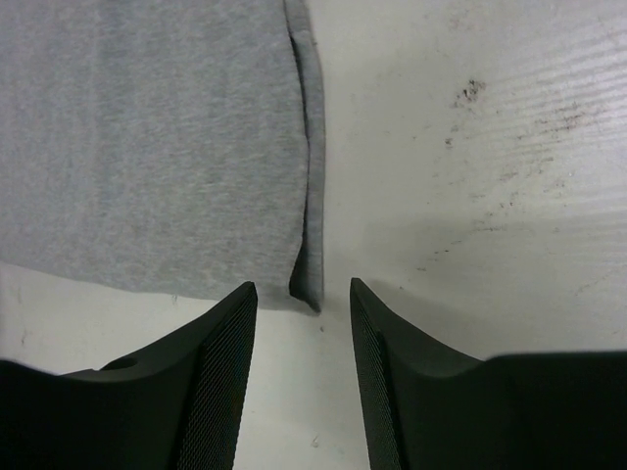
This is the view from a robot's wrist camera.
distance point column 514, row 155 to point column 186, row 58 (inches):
7.0
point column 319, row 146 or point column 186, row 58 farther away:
point column 186, row 58
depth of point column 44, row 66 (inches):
12.0
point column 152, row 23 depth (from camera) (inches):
8.9
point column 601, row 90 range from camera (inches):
4.6
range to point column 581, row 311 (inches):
4.9
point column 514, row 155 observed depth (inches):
5.1
